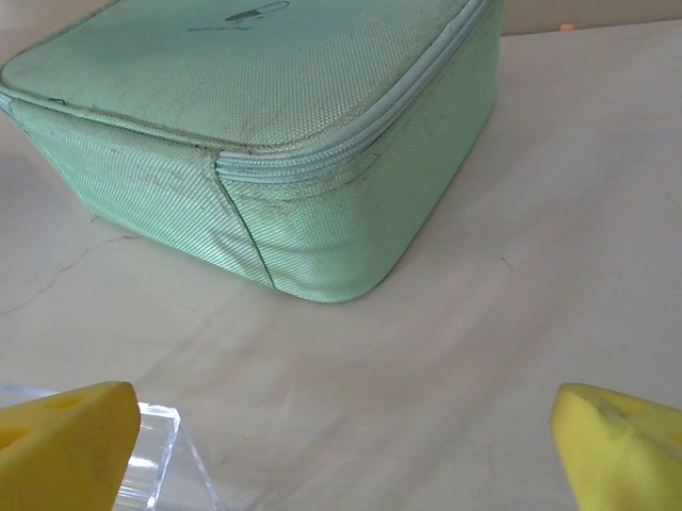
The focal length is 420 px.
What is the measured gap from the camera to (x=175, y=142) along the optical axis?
6.66 inches

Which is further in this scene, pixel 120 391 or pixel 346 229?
pixel 346 229

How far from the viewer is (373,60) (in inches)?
6.86

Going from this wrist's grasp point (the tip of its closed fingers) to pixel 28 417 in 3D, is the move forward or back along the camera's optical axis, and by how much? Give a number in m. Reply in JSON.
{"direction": "back", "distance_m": 0.020}

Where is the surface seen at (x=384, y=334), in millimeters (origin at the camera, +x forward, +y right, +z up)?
(189, 20, -36)

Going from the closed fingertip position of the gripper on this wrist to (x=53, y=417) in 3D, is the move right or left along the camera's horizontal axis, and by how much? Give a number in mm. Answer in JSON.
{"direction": "left", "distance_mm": 52}

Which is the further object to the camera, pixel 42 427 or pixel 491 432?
pixel 491 432

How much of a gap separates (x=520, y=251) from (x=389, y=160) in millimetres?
88

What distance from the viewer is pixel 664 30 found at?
31.3 cm

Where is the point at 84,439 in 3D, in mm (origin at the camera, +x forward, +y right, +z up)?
(77, -47, -34)

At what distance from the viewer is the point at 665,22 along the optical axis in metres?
0.321

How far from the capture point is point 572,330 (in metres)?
0.176

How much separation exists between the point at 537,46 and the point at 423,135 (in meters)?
0.218

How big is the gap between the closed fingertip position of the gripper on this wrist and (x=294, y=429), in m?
0.086

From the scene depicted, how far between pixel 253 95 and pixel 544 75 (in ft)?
0.772

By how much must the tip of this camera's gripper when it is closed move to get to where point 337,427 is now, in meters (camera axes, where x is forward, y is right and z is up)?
(0.073, -0.002, -0.035)

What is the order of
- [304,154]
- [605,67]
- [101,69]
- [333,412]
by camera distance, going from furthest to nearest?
[605,67], [101,69], [333,412], [304,154]

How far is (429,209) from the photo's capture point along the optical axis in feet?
0.736

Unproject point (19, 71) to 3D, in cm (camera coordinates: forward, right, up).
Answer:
(23.4, -18.0, 10.4)

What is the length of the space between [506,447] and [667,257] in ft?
0.394

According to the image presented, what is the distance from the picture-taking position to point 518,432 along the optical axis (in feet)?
0.505

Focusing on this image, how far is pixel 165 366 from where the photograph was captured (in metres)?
0.198

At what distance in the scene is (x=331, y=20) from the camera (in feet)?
0.690

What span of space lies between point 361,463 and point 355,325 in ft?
0.196

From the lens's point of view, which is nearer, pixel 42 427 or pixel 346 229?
pixel 42 427

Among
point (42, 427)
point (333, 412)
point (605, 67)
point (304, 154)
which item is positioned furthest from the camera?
point (605, 67)

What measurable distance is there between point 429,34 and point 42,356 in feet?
0.813
